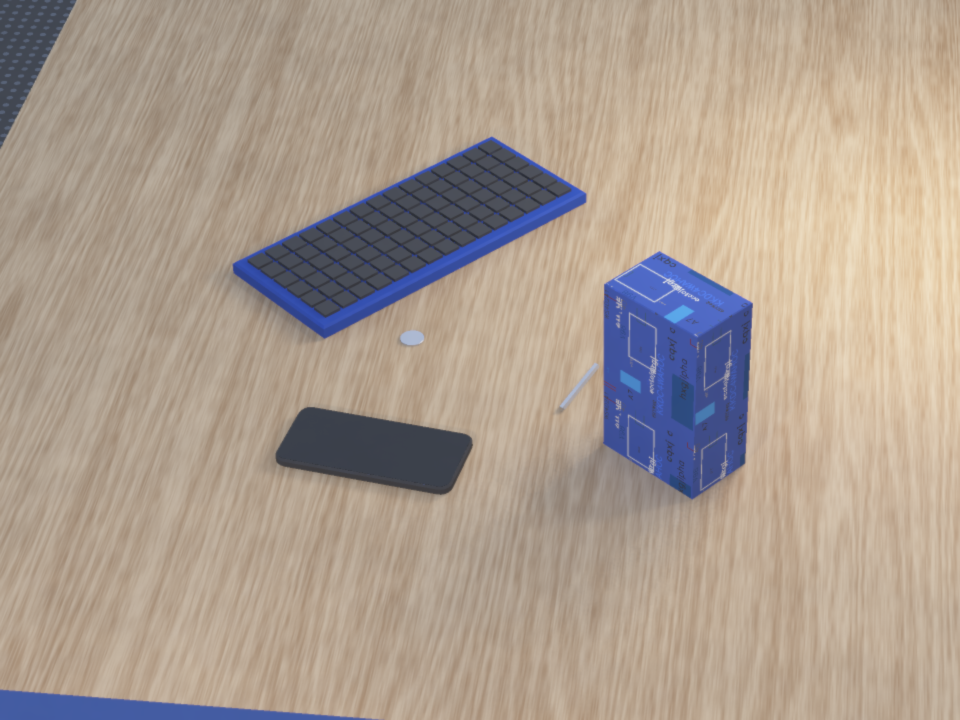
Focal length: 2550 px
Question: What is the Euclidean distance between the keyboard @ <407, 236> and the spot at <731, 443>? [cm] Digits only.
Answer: 41

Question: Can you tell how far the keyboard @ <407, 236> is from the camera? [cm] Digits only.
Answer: 225

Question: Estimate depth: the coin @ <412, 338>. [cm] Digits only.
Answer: 215

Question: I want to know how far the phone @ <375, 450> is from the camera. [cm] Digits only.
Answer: 203

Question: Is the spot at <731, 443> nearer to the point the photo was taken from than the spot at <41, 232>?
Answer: Yep

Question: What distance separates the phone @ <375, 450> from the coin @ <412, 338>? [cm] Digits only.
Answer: 16

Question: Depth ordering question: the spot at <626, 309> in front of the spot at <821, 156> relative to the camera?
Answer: Yep

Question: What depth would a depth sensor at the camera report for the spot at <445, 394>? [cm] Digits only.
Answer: 210

